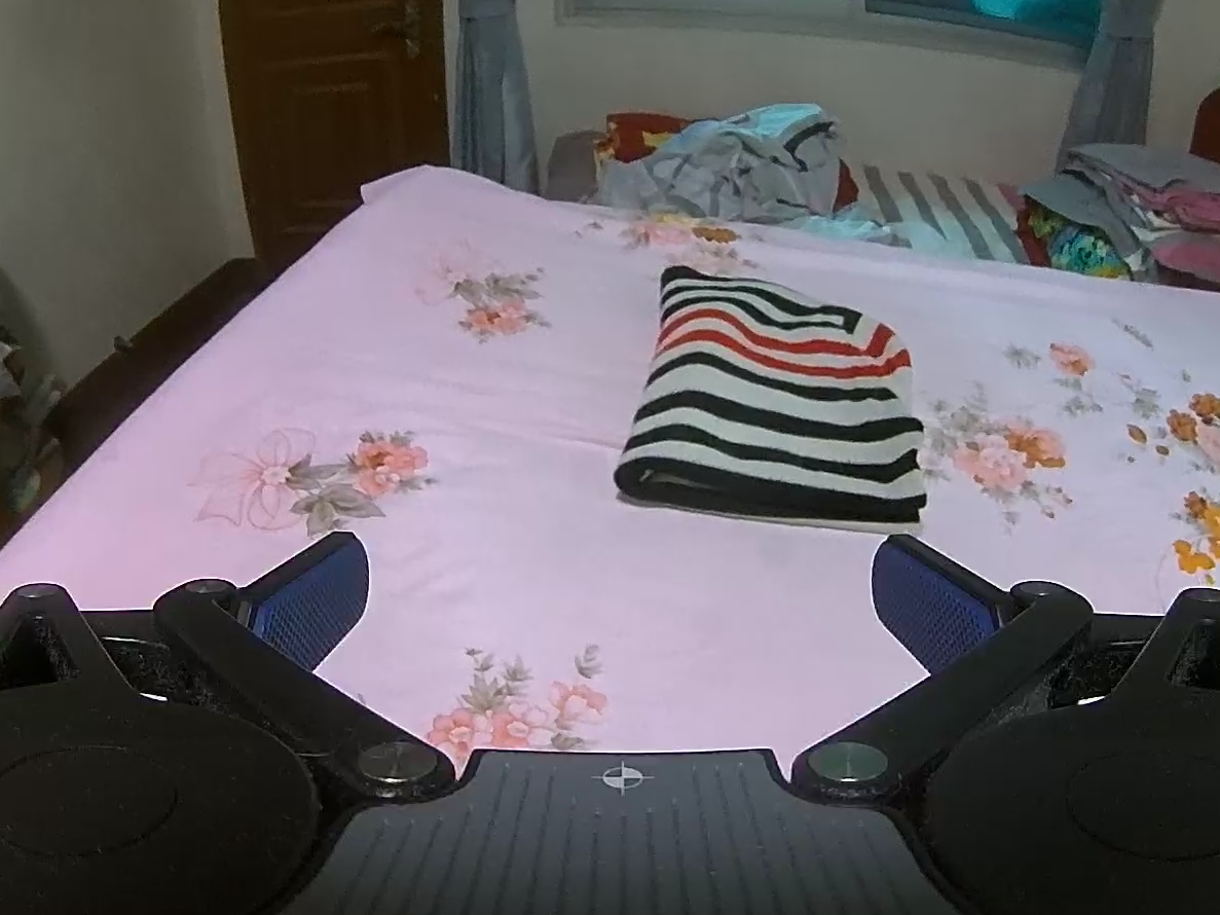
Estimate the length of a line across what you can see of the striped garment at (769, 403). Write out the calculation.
Physical span ≈ 21.6 cm
Edges: (646, 382), (923, 430)
Span in pixels = √((923 − 646)² + (430 − 382)²) = 281 px
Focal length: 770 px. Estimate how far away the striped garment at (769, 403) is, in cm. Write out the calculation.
Distance from the camera = focal length × physical span / span in pixels = 770 × 21.6 / 281 = 59.2 cm
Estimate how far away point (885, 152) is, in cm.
209.0
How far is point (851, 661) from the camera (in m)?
0.413
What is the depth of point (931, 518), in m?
0.512
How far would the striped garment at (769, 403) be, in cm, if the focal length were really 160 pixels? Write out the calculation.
Distance from the camera = focal length × physical span / span in pixels = 160 × 21.6 / 281 = 12.3 cm
